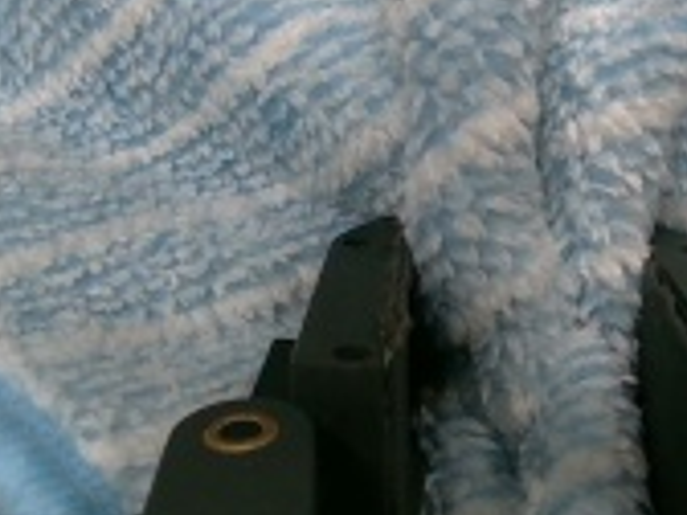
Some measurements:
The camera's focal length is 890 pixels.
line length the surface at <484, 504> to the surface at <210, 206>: 0.053 metres.
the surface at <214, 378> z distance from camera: 0.102 metres.
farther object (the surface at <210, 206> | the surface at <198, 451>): The surface at <210, 206>.
